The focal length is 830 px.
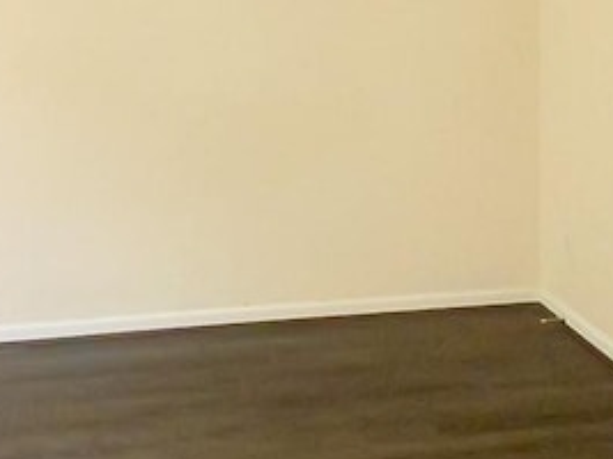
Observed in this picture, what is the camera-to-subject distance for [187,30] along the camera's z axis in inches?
148

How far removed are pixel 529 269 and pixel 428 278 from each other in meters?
0.53

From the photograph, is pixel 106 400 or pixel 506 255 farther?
pixel 506 255

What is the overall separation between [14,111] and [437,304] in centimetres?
224

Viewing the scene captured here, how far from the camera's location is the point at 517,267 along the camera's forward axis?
4.27 metres

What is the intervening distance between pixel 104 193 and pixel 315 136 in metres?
1.03

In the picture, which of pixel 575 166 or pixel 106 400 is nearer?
pixel 106 400

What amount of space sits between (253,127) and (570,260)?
1.61 m

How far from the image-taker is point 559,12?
3.87m

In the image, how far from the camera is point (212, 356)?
11.9 ft

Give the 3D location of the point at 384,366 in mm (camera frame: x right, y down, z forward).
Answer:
(321, 563, 3508)

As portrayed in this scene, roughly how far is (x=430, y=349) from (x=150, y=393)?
1.23 metres

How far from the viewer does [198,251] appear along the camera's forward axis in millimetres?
3947

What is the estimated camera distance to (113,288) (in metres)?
3.90

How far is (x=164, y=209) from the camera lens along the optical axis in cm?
388

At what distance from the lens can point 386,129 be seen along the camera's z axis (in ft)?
13.3

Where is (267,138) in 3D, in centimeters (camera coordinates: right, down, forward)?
(-19, -44, 393)

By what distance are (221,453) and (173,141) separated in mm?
1603

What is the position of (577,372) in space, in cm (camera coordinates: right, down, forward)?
(109, 57, 342)

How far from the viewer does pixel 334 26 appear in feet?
12.8

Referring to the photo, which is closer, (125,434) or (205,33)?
(125,434)
